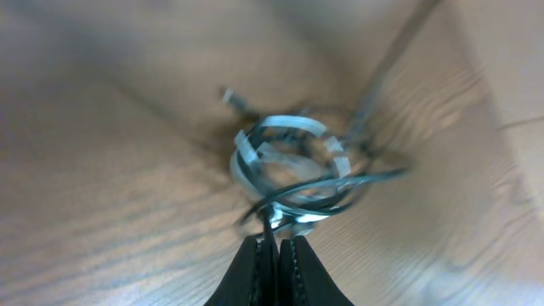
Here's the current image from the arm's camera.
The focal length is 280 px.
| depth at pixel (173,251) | 22.8 cm |
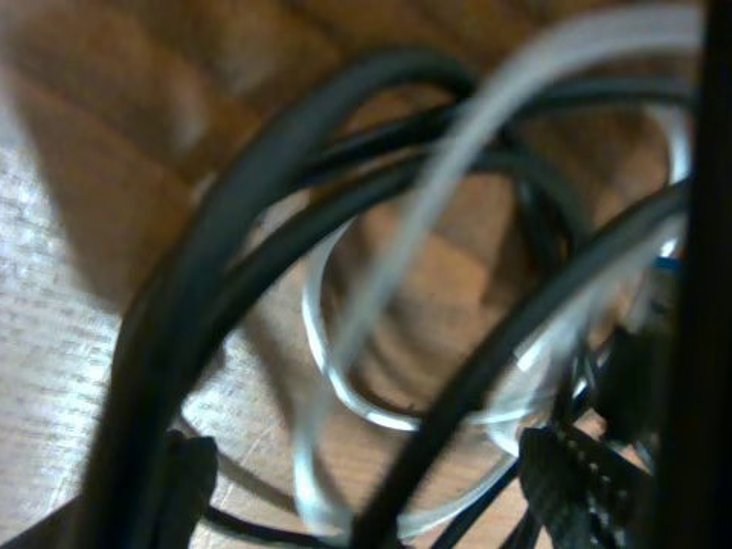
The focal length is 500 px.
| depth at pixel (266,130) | 7.8 cm |
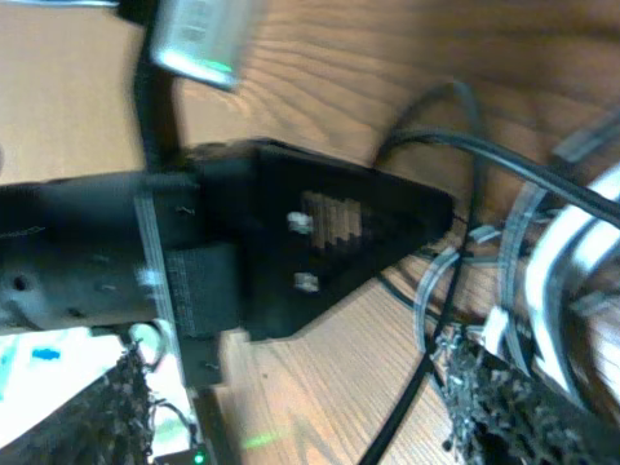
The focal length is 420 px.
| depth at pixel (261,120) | 37.4 cm |
